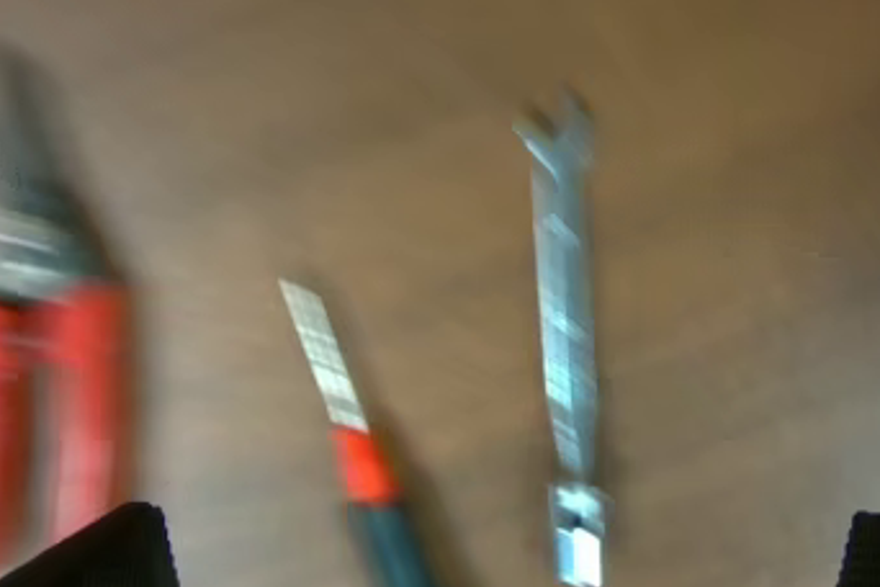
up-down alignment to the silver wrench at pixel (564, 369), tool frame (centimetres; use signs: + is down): 7.6
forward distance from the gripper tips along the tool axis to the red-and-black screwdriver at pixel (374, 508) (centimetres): 12.6
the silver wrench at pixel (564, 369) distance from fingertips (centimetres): 17.2
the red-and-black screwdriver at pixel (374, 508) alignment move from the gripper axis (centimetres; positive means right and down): [-4.0, 10.9]
